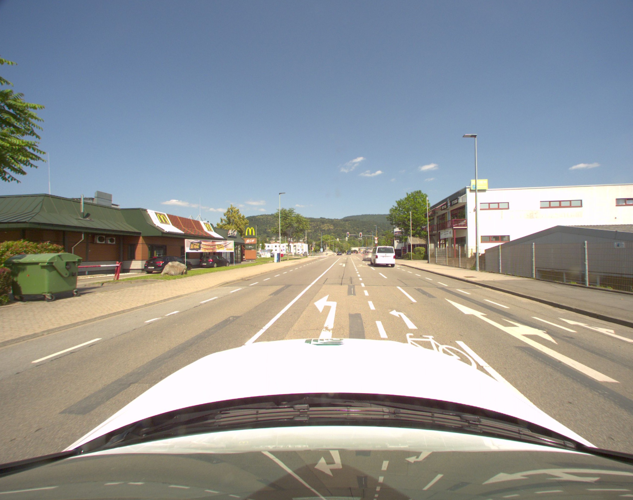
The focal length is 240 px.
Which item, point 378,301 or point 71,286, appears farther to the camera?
point 71,286

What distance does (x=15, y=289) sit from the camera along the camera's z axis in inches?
269

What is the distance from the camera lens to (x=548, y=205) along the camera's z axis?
92.4ft

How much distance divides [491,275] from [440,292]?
661cm

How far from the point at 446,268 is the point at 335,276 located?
1023 cm

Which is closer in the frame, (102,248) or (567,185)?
(102,248)

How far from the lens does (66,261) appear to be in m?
7.45

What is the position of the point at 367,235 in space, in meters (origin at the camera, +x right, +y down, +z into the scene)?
(11.57, -3.19, 58.78)

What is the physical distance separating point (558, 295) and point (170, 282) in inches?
608

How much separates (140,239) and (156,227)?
1.52 m

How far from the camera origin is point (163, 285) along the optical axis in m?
10.7

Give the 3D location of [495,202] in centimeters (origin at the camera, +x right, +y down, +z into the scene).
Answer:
(2109, -552, 2862)

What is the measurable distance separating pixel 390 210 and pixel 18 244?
127 feet

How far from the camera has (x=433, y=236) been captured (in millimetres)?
40900

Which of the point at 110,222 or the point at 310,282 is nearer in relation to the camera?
the point at 310,282

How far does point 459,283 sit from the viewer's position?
11000 mm

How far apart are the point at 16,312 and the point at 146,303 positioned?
261 cm

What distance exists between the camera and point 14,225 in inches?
506

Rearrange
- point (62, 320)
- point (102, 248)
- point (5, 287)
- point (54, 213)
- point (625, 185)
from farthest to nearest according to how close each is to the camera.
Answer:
point (625, 185)
point (102, 248)
point (54, 213)
point (5, 287)
point (62, 320)

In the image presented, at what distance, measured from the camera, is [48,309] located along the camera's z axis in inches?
251

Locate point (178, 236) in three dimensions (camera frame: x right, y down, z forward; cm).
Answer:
(-1288, -108, 2144)

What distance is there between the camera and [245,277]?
46.5ft

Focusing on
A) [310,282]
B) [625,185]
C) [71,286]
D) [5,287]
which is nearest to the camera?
[5,287]
